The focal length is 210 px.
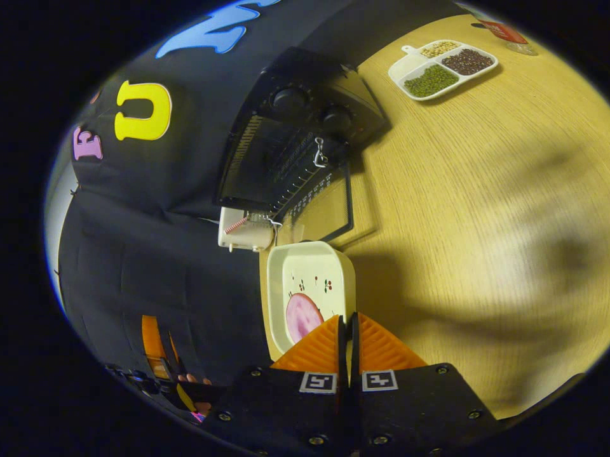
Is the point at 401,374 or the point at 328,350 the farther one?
the point at 328,350

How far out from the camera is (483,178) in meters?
0.119

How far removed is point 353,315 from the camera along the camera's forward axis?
5.20 inches

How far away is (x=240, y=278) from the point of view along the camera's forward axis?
1.226 meters

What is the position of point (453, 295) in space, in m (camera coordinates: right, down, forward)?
(0.127, 0.068, 0.134)

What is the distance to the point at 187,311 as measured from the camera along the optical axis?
3.382 ft

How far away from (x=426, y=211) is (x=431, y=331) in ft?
0.456

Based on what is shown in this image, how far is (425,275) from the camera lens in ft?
0.544

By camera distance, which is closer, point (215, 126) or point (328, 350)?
point (328, 350)

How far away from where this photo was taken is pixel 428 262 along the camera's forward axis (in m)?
0.165

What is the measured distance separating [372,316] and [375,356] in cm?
15.3

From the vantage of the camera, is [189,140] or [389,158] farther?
[189,140]

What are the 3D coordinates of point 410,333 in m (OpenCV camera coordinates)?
(0.104, 0.126, 0.165)

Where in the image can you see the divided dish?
[442, 63]

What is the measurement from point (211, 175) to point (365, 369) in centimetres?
86.8

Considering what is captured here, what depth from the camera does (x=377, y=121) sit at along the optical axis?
0.218 metres

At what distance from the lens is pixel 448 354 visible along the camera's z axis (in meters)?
0.117

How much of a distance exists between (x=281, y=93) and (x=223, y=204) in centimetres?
29.7
